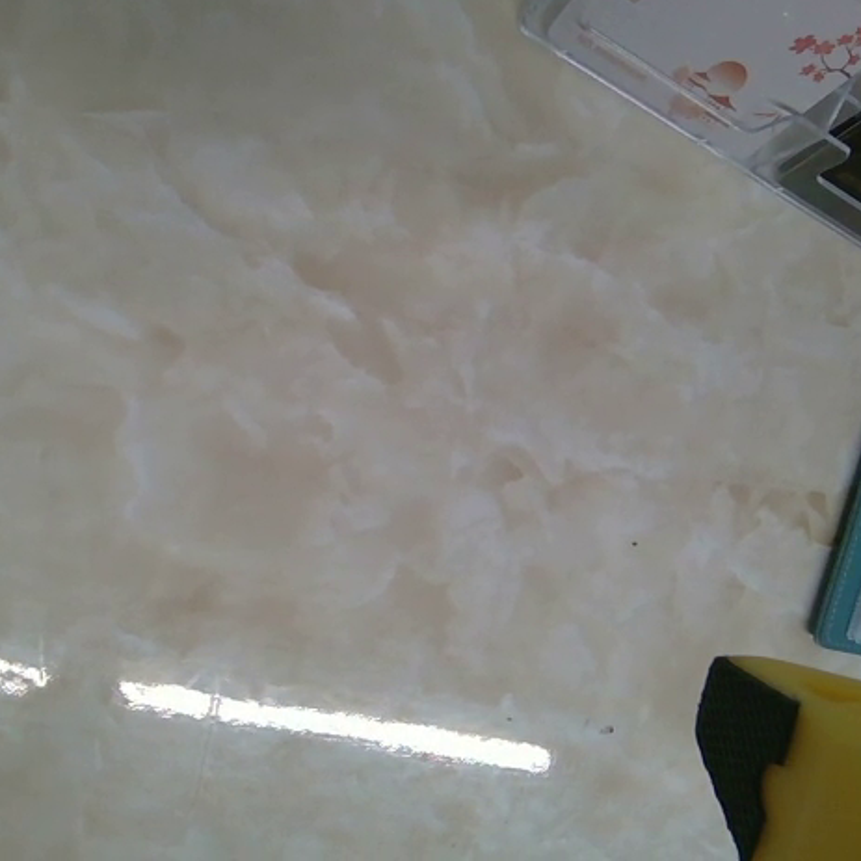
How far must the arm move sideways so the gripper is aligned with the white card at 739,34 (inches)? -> Right by 4.7 in.
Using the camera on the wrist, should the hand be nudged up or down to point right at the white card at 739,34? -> Up.
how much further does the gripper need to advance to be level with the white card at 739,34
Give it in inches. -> About 7.0 in.
